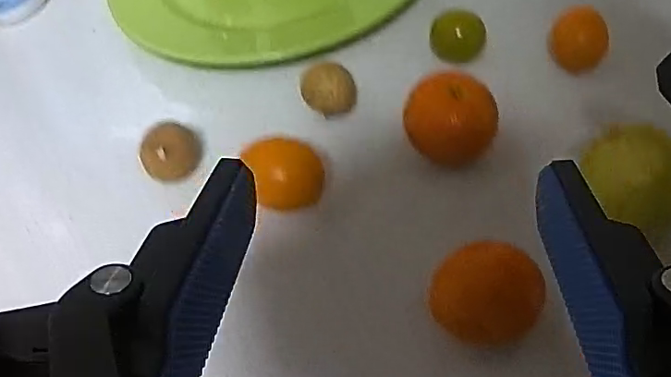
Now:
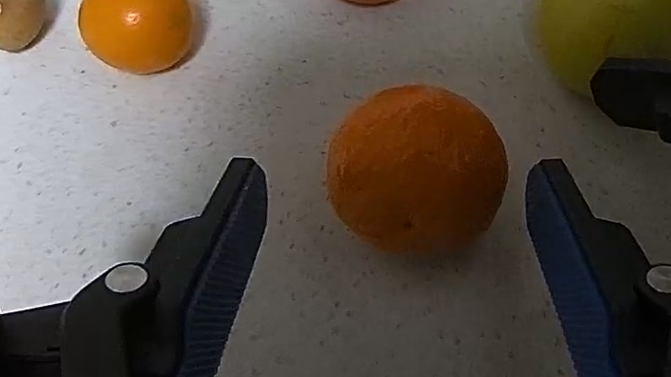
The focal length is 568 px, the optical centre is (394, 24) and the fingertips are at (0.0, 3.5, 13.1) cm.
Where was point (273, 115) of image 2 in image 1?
[385, 249]
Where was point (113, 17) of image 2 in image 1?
[264, 171]
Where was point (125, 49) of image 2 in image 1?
[276, 198]
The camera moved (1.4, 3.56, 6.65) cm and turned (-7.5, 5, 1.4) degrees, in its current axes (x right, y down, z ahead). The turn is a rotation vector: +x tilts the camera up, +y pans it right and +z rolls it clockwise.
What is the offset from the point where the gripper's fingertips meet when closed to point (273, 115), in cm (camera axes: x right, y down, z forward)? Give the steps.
In image 1: (385, 249)
Lens distortion: small
Corrected for the turn = (385, 249) rotated by (7.5, -5, -1.4) degrees = (341, 168)
Disparity in x = 341 - 273 = 68 px
Pixels from centre = 341 - 394 = -53 px
Depth = (focal length * move right - pixels from centre * move ahead) / disparity = (568 * 1.4 - (-53) * 6.65) / 68 = (795.2 - (-352.45)) / 68 = 1147.65 / 68 = 16.9 cm
Right of the camera = (x - centre x) * depth / focal length = (273 - 394) * 16.9 / 568 = -3.6 cm
Down from the camera = (y - centre y) * depth / focal length = (115 - 24) * 16.9 / 568 = 2.7 cm
Offset = (right, down, depth) - fingertips = (-3.6, 2.7, 16.9) - (0.0, 3.5, 13.1) = (-3.6, -0.8, 3.8) cm
Between the fingers? no
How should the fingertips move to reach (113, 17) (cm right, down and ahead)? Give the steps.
In image 1: (264, 171)
Lens distortion: too large to triangulate
Estimated depth ≈ 15.3 cm
Right of the camera ≈ -8.3 cm
Down from the camera ≈ -0.2 cm
Offset = (right, down, depth) - fingertips = (-8.3, -0.2, 15.3) - (0.0, 3.5, 13.1) = (-8.3, -3.7, 2.2) cm
Between the fingers? no
